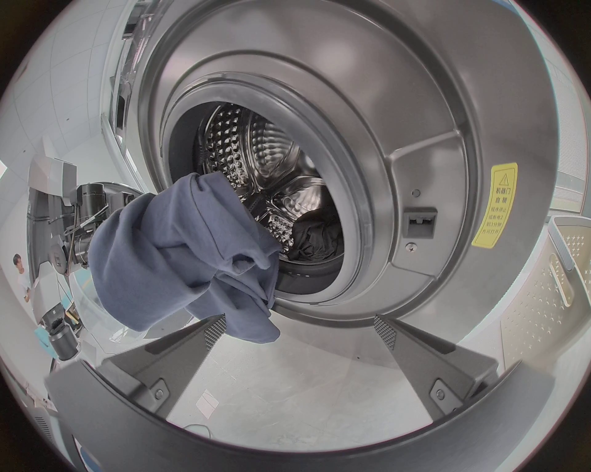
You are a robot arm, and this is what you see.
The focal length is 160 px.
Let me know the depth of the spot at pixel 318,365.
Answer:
About 395 millimeters.
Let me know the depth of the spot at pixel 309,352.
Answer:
About 439 millimeters.
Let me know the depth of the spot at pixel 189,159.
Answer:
About 217 millimeters.
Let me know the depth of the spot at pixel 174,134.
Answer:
About 142 millimeters.
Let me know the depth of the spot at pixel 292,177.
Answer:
About 447 millimeters.
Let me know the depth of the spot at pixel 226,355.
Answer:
About 498 millimeters.
